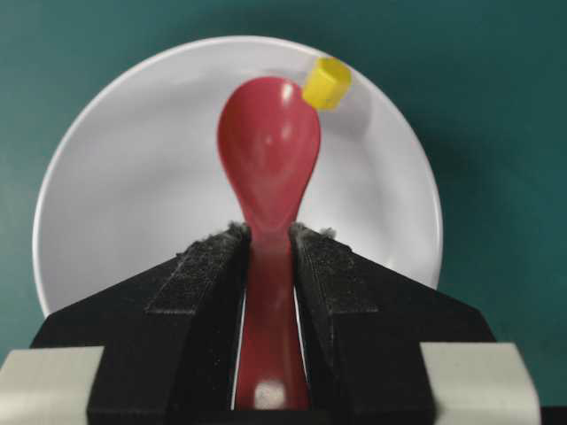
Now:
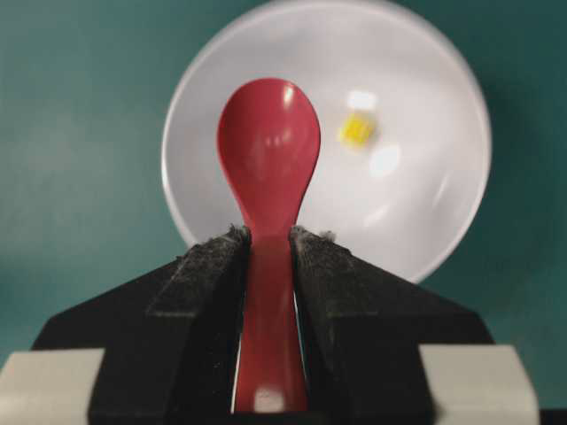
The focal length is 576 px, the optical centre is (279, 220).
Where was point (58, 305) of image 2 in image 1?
out of view
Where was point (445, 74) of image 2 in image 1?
[385, 140]
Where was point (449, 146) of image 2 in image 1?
[394, 224]
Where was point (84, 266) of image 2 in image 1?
out of view
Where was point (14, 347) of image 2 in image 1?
out of view
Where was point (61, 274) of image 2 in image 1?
out of view
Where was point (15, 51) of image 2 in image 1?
out of view
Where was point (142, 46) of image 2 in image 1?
[32, 101]
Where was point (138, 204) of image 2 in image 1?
[26, 292]
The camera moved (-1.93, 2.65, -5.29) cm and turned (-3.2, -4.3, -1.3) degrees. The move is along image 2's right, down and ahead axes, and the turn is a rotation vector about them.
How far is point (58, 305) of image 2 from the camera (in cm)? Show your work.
Match in image 1: out of view, so can't triangulate
Estimated depth ≈ 35.4 cm
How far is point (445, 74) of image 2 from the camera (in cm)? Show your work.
Match in image 1: (385, 140)
Lens distortion: small
Corrected for the turn = (385, 140) rotated by (3.2, 4.3, 1.3) degrees = (434, 108)
Shift in y = 108 - 74 = 34 px
Pixels from centre = 108 - 220 = -112 px
Depth = (focal length · move down - pixels from centre · move ahead) / shift = (576 · 2.65 - (-112) · (-5.29)) / 34 = (1526.4 - 592.48) / 34 = 933.92 / 34 = 27.5 cm
